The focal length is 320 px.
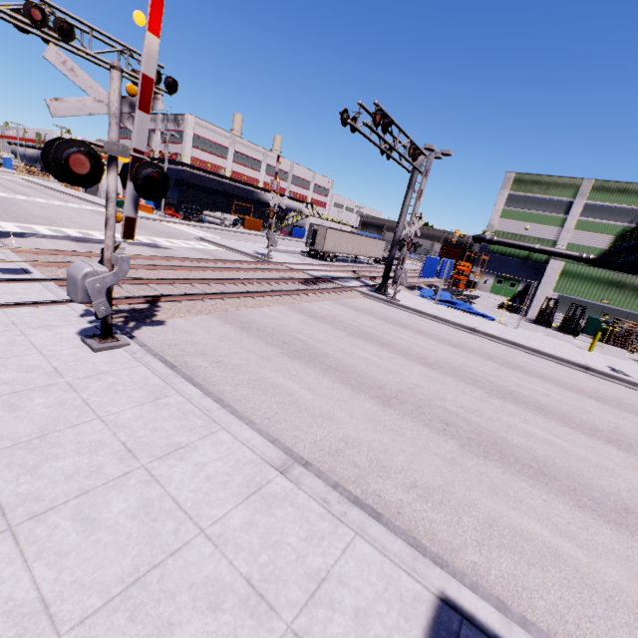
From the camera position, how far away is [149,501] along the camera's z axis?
3.63 metres

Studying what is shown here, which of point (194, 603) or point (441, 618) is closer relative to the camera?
point (194, 603)

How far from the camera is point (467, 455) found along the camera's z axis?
20.8 feet

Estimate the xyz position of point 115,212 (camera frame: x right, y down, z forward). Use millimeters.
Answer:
(-3899, -2031, 6102)

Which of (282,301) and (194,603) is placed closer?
(194,603)

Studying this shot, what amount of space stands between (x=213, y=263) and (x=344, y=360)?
12937 mm

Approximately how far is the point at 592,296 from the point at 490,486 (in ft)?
88.1

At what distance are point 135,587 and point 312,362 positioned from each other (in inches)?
252

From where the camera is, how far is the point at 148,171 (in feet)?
19.7

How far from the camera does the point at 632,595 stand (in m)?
4.15

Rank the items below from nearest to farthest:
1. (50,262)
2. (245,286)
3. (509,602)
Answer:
(509,602) < (50,262) < (245,286)

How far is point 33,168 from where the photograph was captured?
7256 cm

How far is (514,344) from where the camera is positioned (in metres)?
16.2

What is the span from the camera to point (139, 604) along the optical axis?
2721 mm

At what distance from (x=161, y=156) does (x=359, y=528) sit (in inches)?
2494

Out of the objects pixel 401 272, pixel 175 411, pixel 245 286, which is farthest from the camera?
pixel 401 272

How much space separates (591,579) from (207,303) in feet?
37.2

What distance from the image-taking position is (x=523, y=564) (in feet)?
13.9

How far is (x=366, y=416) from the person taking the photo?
689cm

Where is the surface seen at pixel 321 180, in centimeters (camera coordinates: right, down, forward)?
(60, -3349, 7738)

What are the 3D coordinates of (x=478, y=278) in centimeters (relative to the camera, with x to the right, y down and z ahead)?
(2180, -550, 4347)

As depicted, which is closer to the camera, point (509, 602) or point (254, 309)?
point (509, 602)

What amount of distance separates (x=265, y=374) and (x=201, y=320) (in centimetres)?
371
